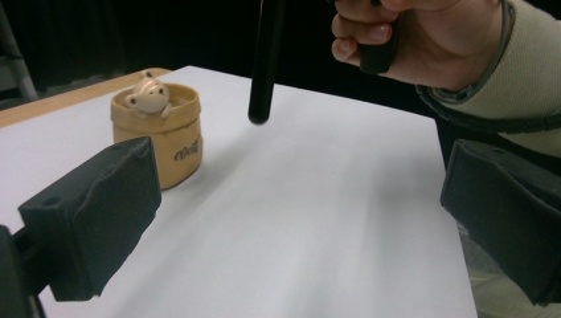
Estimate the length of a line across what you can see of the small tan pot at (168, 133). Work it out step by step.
Real span ≈ 9.6 cm
Opposite edges: (126, 88), (200, 160)
Apparent span = √((200 − 126)² + (160 − 88)²) = 103 px
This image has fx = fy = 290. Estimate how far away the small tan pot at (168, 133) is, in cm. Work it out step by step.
Distance = focal length × real span ÷ apparent span = 290 × 9.6 ÷ 103 = 27.0 cm
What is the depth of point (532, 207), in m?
0.062
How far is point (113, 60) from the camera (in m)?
2.217
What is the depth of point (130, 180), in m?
0.073
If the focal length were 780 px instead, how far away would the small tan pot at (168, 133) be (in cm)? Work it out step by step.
Distance = focal length × real span ÷ apparent span = 780 × 9.6 ÷ 103 = 72.7 cm
